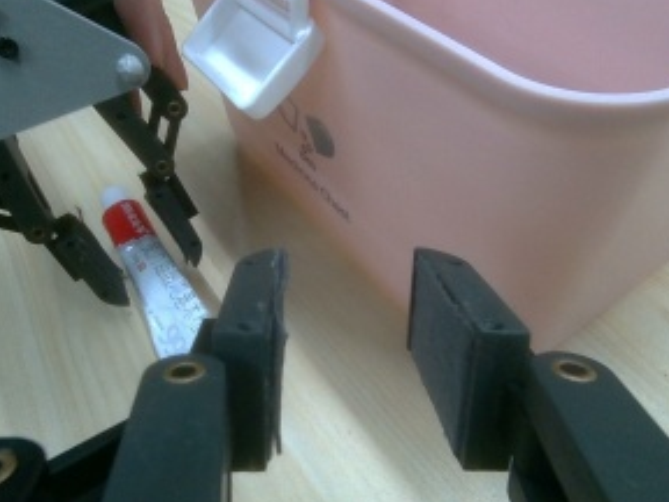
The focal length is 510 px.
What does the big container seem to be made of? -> Plastic.
Range to the pink medicine chest at (507,187)? A rough figure will do. Say it as you would aloud. -> twelve centimetres
4 centimetres — is the point at (149,389) closer than that to the camera? -> nope
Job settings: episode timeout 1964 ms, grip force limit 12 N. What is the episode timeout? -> 1964 ms
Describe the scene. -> Two dark gripper jaws are in the foreground over a light wooden surface, with a pink bin with a white latch behind them. To the left, another black gripper is positioned around a silver tube with a red band and a white cap.
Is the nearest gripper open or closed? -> It is open.
